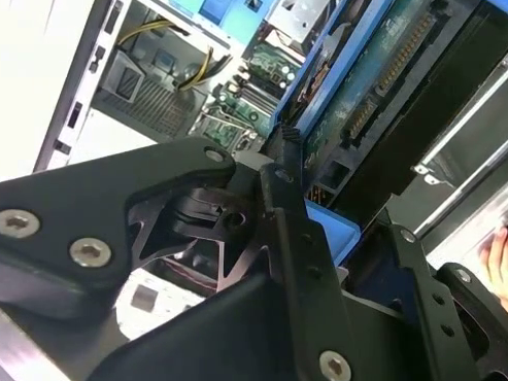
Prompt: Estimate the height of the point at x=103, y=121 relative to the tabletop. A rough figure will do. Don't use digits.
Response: one hundred sixty-three millimetres

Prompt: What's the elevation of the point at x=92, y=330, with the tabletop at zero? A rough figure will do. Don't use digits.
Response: four hundred forty-nine millimetres

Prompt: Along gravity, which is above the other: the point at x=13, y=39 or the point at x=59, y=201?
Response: the point at x=59, y=201

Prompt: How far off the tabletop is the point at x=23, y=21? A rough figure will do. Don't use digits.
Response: zero millimetres

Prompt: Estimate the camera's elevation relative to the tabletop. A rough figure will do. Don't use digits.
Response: four hundred ninety-three millimetres

